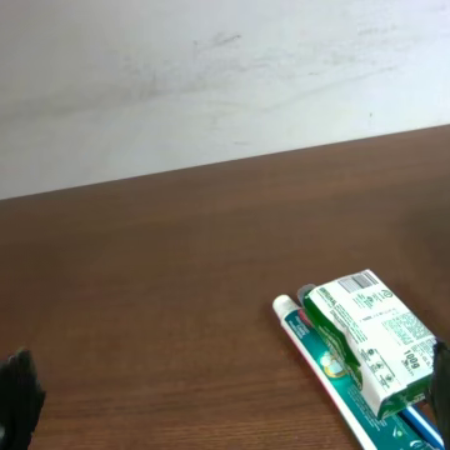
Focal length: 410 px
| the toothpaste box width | 5.3 cm. |
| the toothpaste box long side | 8.7 cm. |
